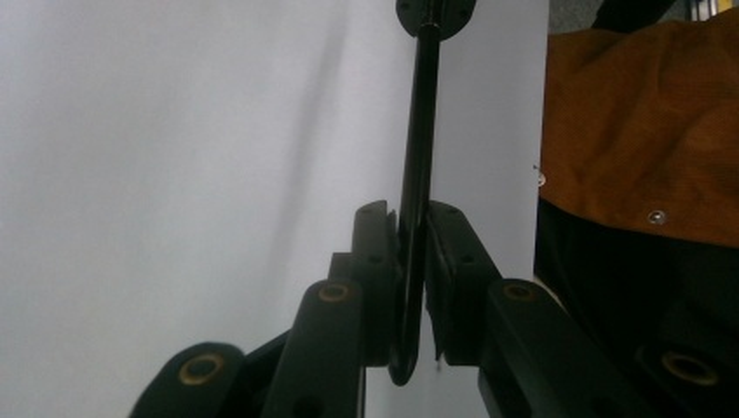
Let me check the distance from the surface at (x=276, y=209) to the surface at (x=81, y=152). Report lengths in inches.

Roughly 3.4 inches.

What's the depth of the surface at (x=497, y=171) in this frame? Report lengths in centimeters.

18.0 centimeters or so.

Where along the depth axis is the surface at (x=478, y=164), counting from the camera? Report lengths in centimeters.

Around 18.0 centimeters.

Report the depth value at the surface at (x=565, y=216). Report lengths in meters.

Estimated at 0.279 meters.

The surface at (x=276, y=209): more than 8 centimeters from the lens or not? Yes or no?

Yes.

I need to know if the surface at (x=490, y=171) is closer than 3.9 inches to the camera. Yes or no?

No.

